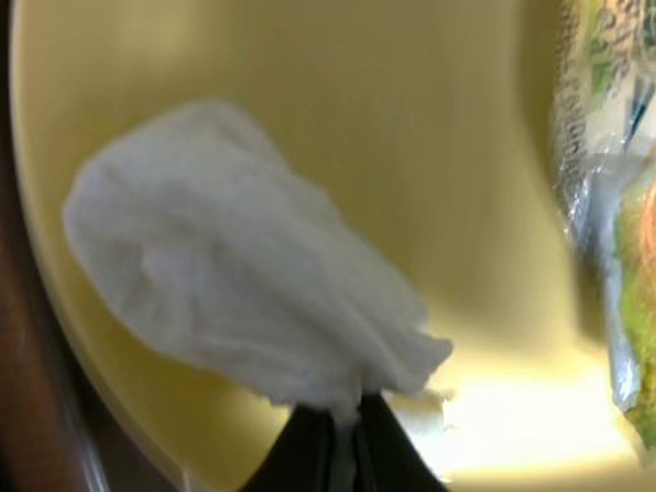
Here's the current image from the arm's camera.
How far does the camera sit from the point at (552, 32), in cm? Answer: 8.2 centimetres
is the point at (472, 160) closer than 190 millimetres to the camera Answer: Yep
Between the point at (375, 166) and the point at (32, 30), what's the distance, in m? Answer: 0.067 metres
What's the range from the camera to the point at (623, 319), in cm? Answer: 8.9 centimetres
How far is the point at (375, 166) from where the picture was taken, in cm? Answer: 9.2 centimetres
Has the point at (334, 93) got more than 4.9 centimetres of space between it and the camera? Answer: Yep
